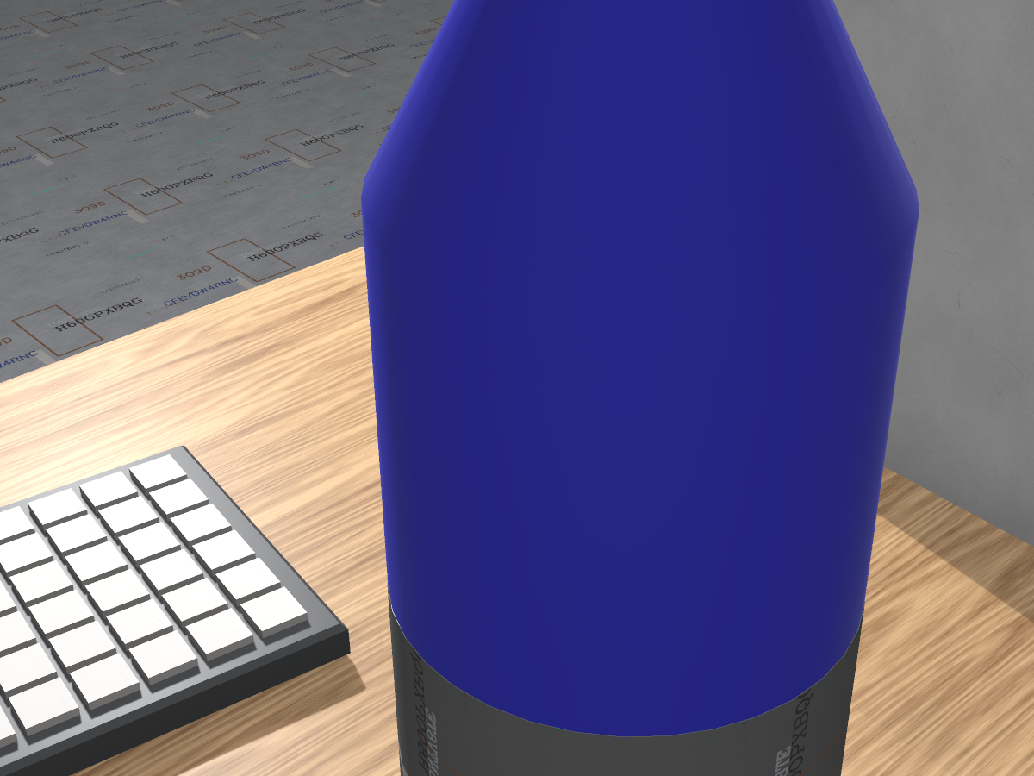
Input: i need the depth for the spot at (410,488)
Use meters.
Output: 0.244 m
Input: which of the spot at (113,679) and the spot at (41,485) does the camera see from farther away
Output: The spot at (41,485)
Input: What's the spatial distance between the spot at (154,59) and the spot at (494,134)? Use meters.
Output: 3.558 m
Input: Find the distance between the spot at (154,59) and the camera. Use meters.
Output: 3.583 m
Input: Between the spot at (410,488) and the spot at (113,679), what's the distance? Use meters.
Output: 0.251 m
Input: Could you tell me how far apart the spot at (84,619) and the spot at (41,485) really are? Use meters.
Output: 0.110 m
Input: Depth of the spot at (772,273) from the viewer? Use meters.
Output: 0.207 m
